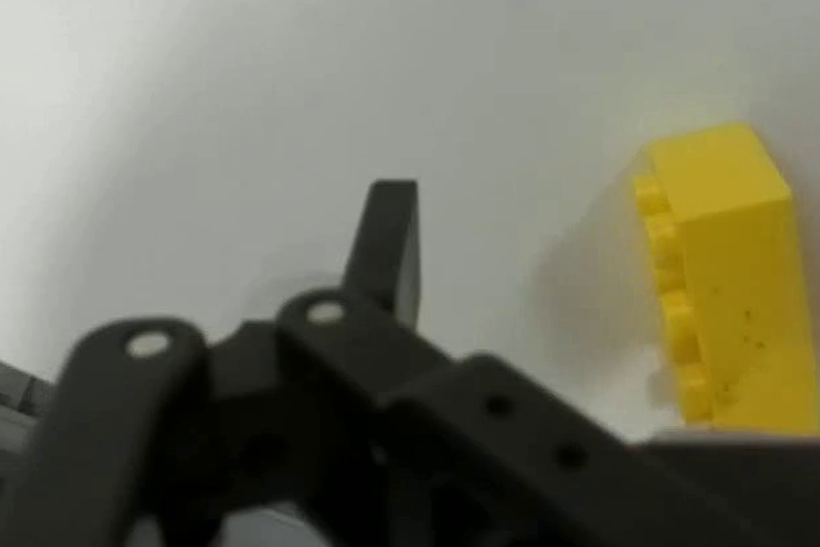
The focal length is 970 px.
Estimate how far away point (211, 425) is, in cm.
10.9
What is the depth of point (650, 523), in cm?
7.3
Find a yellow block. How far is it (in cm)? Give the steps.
Pixel: (715, 203)
Edge pixels: (659, 301), (801, 273)
Apparent span = sqrt((801 - 659)^2 + (301 - 273)^2) = 145 px
Physical span: about 2.4 cm
Distance = focal length * physical span / apparent span = 970 * 2.4 / 145 = 16.1 cm
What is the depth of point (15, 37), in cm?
17.7
